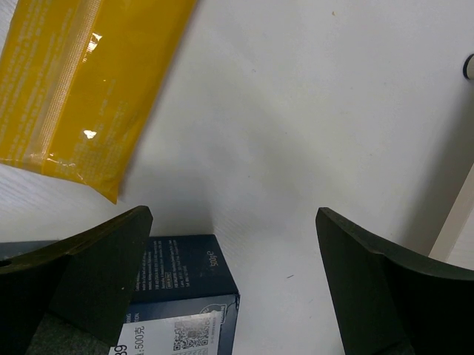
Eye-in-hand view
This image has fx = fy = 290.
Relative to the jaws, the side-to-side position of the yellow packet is 8.4cm left.
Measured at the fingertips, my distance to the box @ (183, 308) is 7.0cm.
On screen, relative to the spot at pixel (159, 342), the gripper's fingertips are higher.
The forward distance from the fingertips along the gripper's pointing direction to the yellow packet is 7.0cm.
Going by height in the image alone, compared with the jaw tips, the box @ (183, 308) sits lower.
